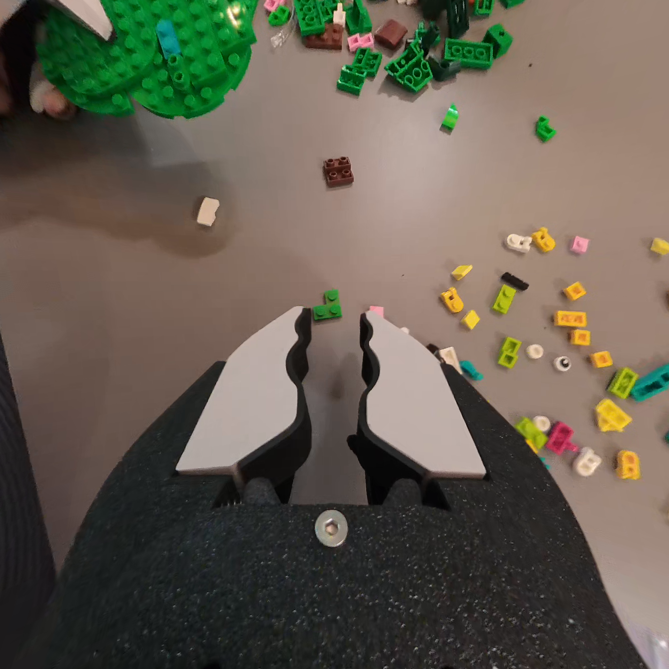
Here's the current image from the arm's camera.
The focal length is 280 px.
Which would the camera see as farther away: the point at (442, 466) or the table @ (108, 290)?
table @ (108, 290)
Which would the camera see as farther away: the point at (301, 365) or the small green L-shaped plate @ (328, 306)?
small green L-shaped plate @ (328, 306)
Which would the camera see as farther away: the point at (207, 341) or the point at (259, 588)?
point at (207, 341)
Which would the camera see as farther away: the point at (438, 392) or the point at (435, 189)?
point at (435, 189)
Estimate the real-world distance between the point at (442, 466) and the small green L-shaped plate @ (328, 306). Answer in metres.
0.11
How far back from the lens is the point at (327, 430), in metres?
0.16
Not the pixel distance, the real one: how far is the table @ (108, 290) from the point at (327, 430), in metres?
0.15
